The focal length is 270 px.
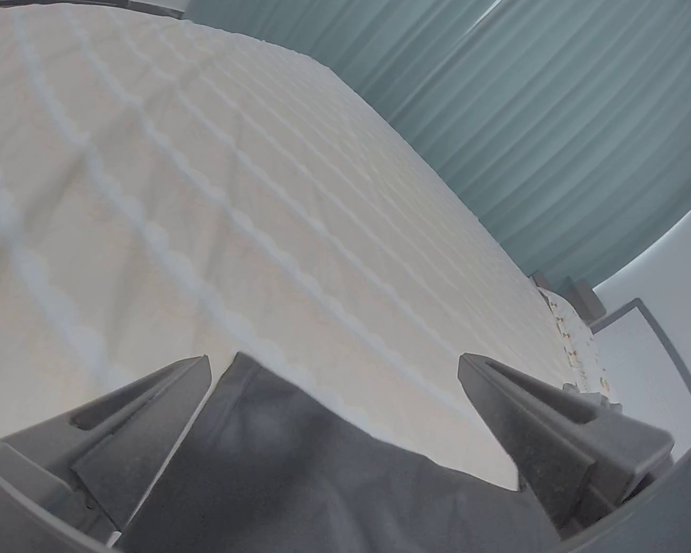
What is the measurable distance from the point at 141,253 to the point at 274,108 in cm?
35.5

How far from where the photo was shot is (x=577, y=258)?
1391 millimetres

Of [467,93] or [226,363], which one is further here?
[467,93]

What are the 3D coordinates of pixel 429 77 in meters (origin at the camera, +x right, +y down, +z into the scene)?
(0.439, -0.978, 1.113)

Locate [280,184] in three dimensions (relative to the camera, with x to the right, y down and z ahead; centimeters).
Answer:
(-7.5, -10.3, 29.2)

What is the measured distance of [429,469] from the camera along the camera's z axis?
0.208 meters

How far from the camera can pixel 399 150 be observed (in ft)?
2.746

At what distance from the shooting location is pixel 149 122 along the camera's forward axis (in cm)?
19.7

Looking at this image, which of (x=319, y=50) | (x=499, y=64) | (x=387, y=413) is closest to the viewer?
(x=387, y=413)

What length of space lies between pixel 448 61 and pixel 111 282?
5.047ft

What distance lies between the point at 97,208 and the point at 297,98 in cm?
48.1

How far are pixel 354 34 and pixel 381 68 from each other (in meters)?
0.244

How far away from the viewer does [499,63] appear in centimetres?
97.6

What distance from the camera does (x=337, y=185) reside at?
0.386 m

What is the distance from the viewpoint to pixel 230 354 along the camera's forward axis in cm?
16.6

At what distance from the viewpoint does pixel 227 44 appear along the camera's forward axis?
41.2 cm

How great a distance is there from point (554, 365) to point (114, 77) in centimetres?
115.7

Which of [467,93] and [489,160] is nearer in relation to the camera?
[467,93]

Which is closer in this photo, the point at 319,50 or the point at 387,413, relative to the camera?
the point at 387,413

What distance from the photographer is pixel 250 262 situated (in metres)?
0.213

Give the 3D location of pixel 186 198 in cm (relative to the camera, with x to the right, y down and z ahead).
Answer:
(-13.0, -6.0, 19.5)

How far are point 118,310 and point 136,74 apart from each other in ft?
0.932

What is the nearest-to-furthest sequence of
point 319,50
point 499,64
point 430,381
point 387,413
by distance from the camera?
point 387,413, point 430,381, point 499,64, point 319,50
